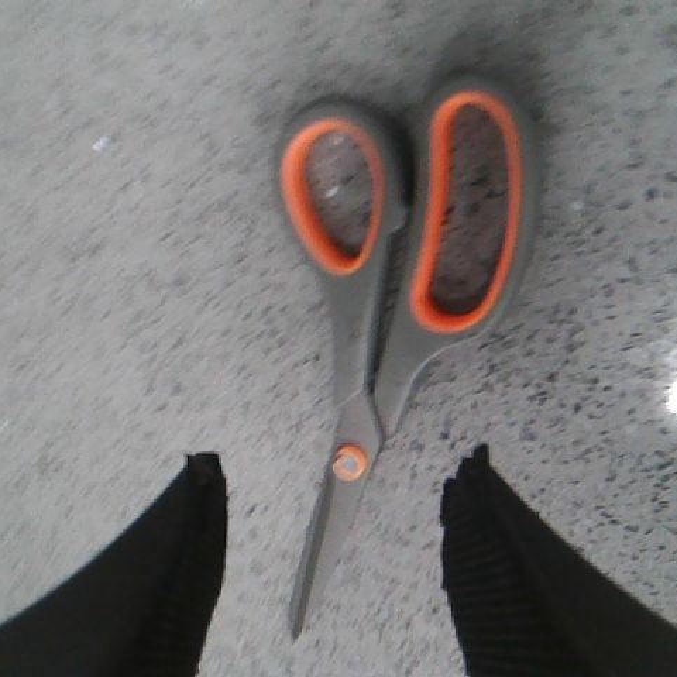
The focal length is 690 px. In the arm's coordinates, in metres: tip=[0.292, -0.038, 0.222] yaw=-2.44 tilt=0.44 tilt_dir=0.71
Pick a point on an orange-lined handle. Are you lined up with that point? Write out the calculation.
Orange-lined handle: pixel (323, 247)
Where the gripper would land: (470, 330)
Error right in the picture ~ -0.047 m
Error up in the picture ~ 0.015 m
Picture right, in the arm's axes = (cos(yaw), sin(yaw)) = (cos(-2.44), sin(-2.44)) = (-0.764, -0.645)
Picture up, in the arm's axes = (-sin(yaw), cos(yaw)) = (0.645, -0.764)
Move = error right * picture right + error up * picture up = -0.047 * (-0.764, -0.645) + 0.015 * (0.645, -0.764) = (0.046, 0.019) m
Goal = tip + move = (0.292, -0.038) + (0.046, 0.019) = (0.338, -0.019) m
Length of the move = sqrt(0.046**2 + 0.019**2) = 0.050 m
Lined up (within 0.02 m)? 0.050 >= 0.02, so no
